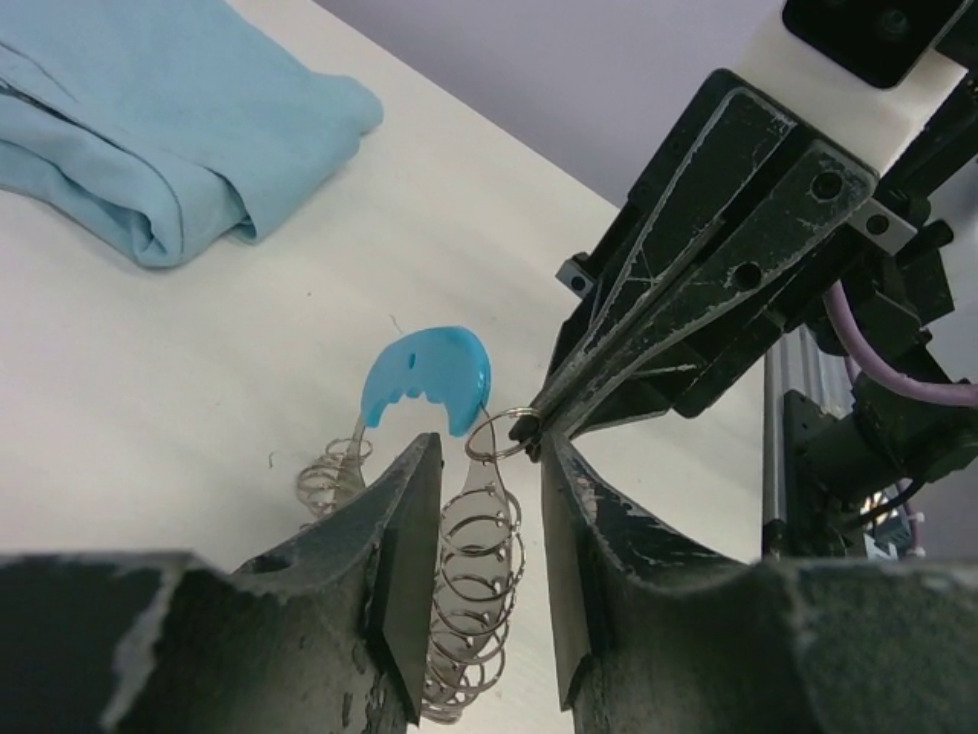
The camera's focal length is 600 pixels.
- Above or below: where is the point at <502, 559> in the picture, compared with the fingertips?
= below
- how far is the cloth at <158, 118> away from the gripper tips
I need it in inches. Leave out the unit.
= 13.5
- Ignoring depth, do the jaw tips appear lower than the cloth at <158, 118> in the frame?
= yes
